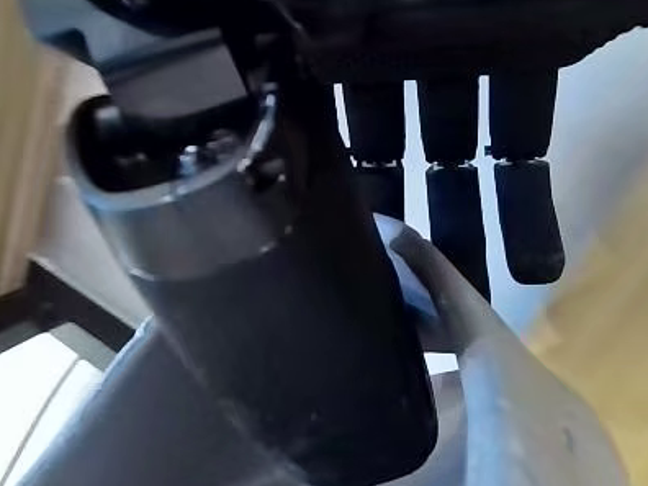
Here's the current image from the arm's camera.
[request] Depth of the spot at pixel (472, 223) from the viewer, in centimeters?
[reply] ~13.6 centimeters.
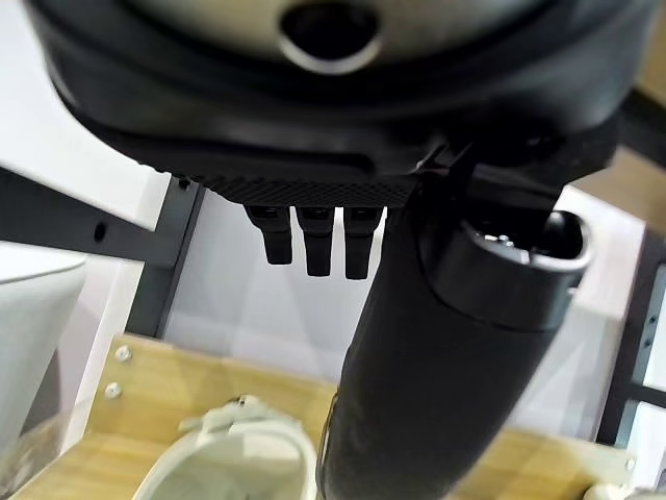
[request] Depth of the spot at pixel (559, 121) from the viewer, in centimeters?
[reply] ~5.0 centimeters.
